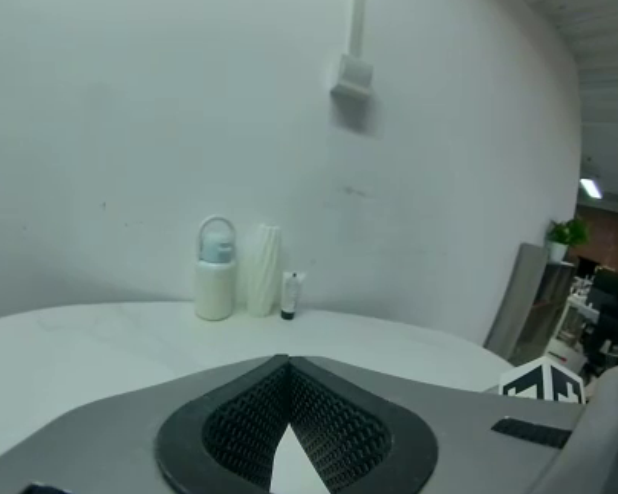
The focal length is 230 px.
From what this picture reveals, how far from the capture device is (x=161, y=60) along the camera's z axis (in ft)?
1.15

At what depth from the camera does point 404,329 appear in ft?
1.92

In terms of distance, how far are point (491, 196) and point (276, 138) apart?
80.4cm

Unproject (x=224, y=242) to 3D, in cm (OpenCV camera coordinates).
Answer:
(-16.6, -0.9, 43.2)

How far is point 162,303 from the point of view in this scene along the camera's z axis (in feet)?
1.53

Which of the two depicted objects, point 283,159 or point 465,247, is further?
point 465,247

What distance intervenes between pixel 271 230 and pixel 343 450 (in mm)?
427

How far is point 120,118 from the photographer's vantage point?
1.170ft

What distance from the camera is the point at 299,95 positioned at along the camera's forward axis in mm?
467

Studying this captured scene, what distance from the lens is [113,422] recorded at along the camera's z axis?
1.80 inches

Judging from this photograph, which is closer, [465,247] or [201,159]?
[201,159]

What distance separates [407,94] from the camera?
0.55 metres

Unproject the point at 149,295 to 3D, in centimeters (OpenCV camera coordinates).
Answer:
(-37.7, 12.0, 46.8)

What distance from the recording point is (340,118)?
51.0 cm

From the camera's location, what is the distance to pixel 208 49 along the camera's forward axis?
37.7 centimetres

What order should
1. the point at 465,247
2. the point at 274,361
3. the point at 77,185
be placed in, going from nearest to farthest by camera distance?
the point at 274,361, the point at 77,185, the point at 465,247

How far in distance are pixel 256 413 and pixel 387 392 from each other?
0.165 ft

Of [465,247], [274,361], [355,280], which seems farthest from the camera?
[465,247]

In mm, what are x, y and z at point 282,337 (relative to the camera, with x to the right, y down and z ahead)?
(-53, 190, 463)

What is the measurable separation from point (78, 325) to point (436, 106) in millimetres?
1035

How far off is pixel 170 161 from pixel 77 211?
25.5cm

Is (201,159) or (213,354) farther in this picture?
(201,159)

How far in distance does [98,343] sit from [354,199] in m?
0.63
